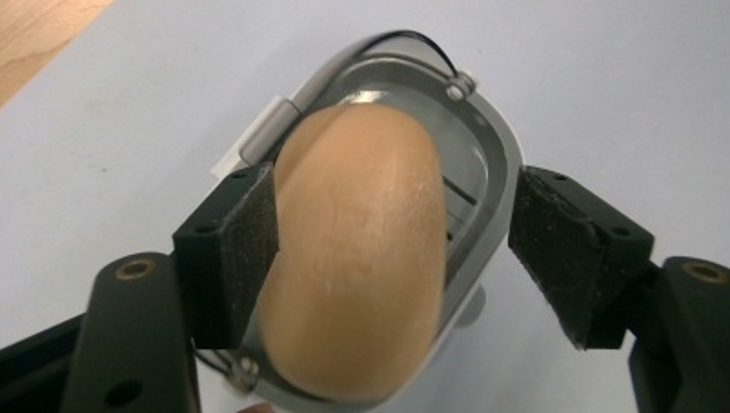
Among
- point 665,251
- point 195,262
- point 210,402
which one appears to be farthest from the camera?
point 665,251

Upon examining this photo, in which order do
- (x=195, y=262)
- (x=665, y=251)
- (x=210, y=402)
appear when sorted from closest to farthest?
(x=195, y=262), (x=210, y=402), (x=665, y=251)

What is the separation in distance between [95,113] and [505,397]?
0.221m

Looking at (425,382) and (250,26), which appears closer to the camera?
(425,382)

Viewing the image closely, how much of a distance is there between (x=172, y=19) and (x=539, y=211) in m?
0.189

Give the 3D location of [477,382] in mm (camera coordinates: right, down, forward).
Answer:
(49, 76, 170)

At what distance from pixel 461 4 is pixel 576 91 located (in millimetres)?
73

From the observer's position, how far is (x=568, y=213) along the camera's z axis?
8.0cm

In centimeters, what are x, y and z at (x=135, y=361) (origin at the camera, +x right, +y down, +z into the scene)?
(-3.0, 2.0, 5.2)

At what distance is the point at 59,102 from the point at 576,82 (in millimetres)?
245

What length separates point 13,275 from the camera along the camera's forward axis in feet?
0.543

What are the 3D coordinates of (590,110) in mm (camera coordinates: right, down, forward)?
(112, -48, 193)

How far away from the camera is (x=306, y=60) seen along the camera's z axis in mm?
190

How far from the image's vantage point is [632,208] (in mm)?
186

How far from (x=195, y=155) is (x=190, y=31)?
62 mm

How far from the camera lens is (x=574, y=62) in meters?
0.196

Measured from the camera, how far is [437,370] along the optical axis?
17.0cm

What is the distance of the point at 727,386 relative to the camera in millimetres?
47

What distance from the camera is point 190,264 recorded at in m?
0.071

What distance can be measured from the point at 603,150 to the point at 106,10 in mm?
249

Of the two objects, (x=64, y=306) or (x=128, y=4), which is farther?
(x=128, y=4)

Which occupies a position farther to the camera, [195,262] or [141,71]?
[141,71]

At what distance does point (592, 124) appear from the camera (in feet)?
0.628
